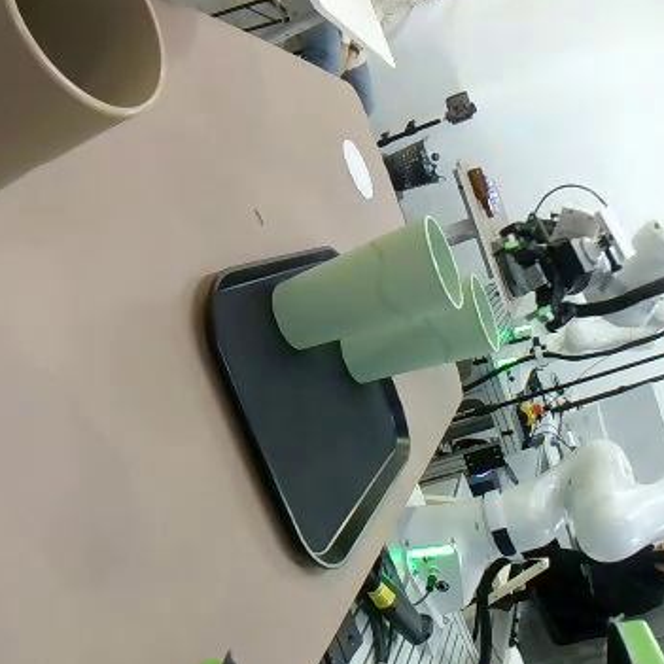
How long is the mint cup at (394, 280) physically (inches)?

Approximately 6.6 inches.

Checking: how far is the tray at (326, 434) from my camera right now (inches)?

Its depth is about 25.3 inches.

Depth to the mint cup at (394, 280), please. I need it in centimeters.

54.8 centimeters, roughly.

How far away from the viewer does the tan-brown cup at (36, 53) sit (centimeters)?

The tan-brown cup at (36, 53) sits about 15.0 centimeters away.

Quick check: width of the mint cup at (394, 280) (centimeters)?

Probably around 7.1 centimeters.

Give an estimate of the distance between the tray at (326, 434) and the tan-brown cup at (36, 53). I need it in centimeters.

About 50.9 centimeters, straight-line.

